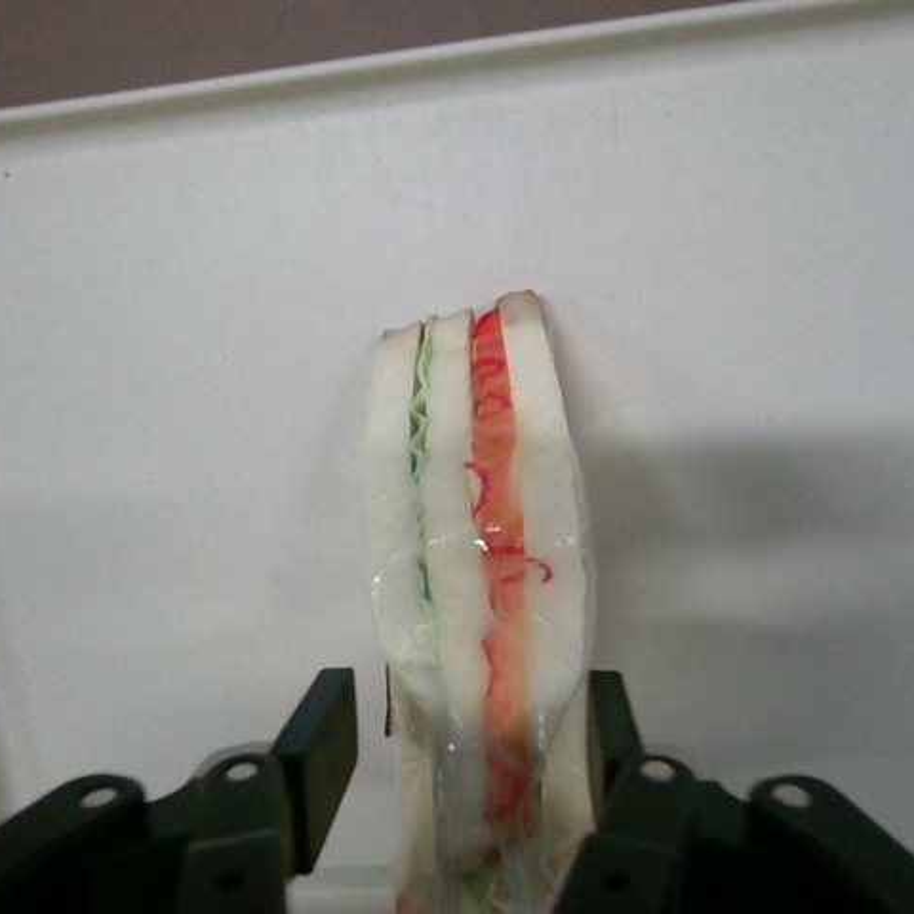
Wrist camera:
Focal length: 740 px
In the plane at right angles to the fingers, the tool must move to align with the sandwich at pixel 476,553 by 0.1 centimeters to the right and 3.3 centimeters up.
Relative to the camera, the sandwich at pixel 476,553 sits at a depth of 16.3 centimeters.
